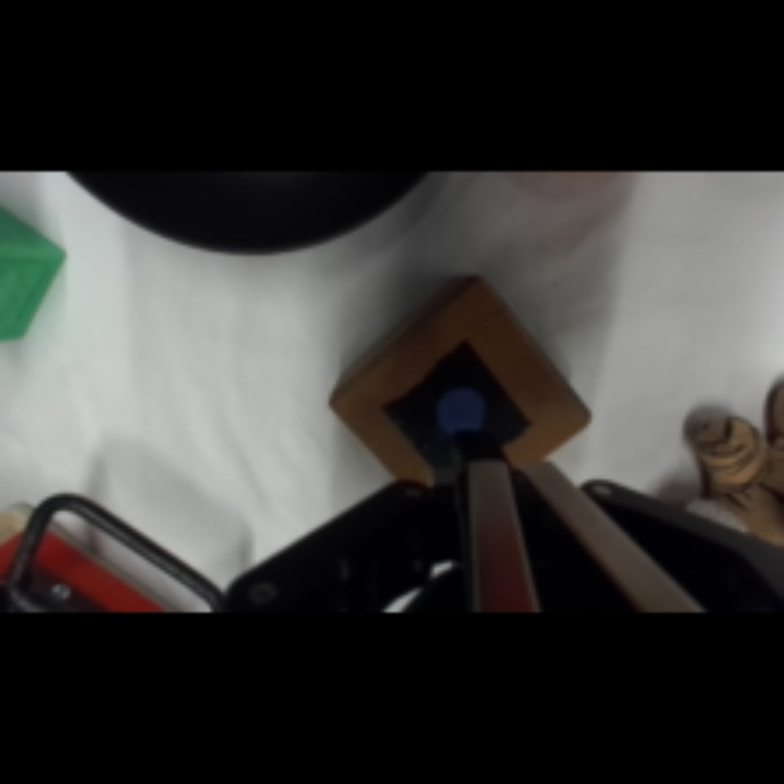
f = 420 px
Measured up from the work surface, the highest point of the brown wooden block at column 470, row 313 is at 4 centimeters.
